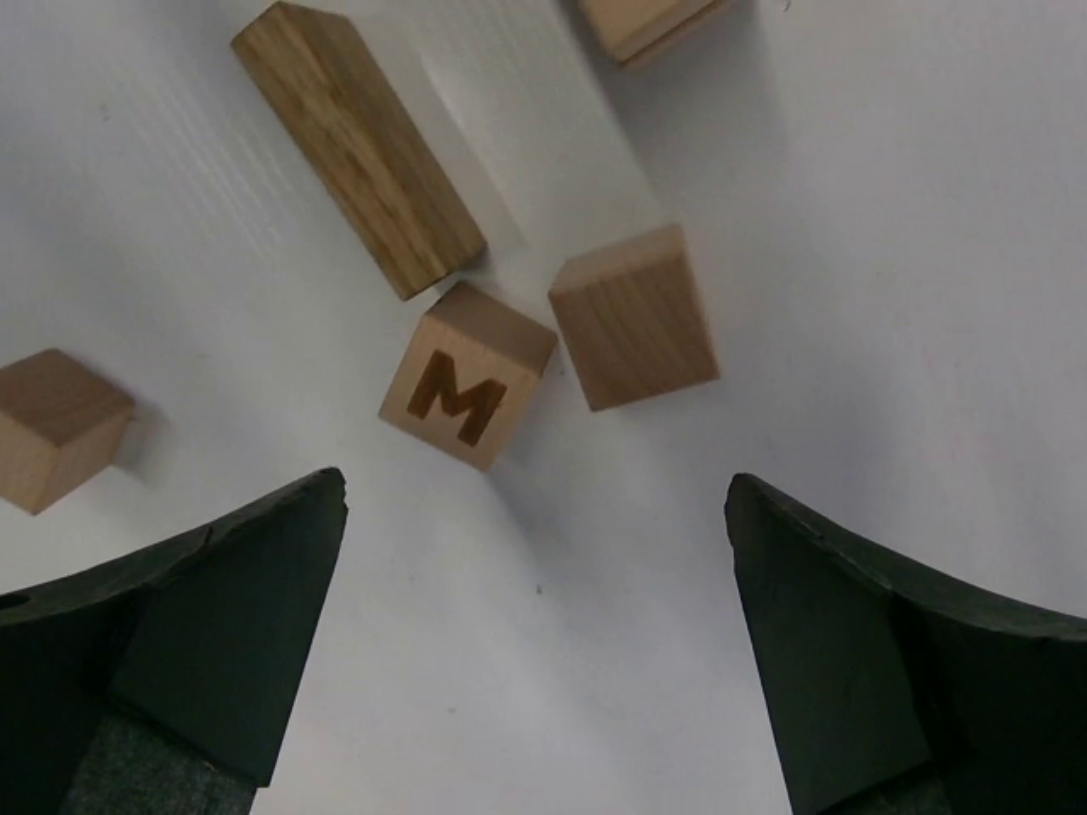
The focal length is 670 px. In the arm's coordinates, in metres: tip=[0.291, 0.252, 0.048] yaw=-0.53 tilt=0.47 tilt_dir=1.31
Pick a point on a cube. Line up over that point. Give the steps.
Cube: pixel (65, 416)
Spot straight below the gripper: (558, 413)
Error right in the picture ≈ -0.135 m
Error up in the picture ≈ 0.000 m
Picture right, in the arm's axes = (cos(yaw), sin(yaw)) = (cos(-0.53), sin(-0.53)) = (0.863, -0.506)
Picture up, in the arm's axes = (-sin(yaw), cos(yaw)) = (0.506, 0.863)
Move = error right × picture right + error up × picture up = -0.135 × (0.863, -0.506) + 0.000 × (0.506, 0.863) = (-0.117, 0.068) m
Target = tip + move = (0.291, 0.252) + (-0.117, 0.068) = (0.174, 0.320) m
Distance to move = √((-0.117)² + 0.068²) = 0.135 m
Lined up before the move (within 0.02 m)? 0.135 ≥ 0.02, so no
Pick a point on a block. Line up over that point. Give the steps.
Block: pixel (315, 68)
Spot straight below the gripper: (558, 413)
Error right in the picture ≈ -0.041 m
Error up in the picture ≈ 0.085 m
Picture right, in the arm's axes = (cos(yaw), sin(yaw)) = (cos(-0.53), sin(-0.53)) = (0.863, -0.506)
Picture up, in the arm's axes = (-sin(yaw), cos(yaw)) = (0.506, 0.863)
Move = error right × picture right + error up × picture up = -0.041 × (0.863, -0.506) + 0.085 × (0.506, 0.863) = (0.008, 0.094) m
Target = tip + move = (0.291, 0.252) + (0.008, 0.094) = (0.299, 0.346) m
Distance to move = √(0.008² + 0.094²) = 0.094 m
Lined up before the move (within 0.02 m)? 0.094 ≥ 0.02, so no
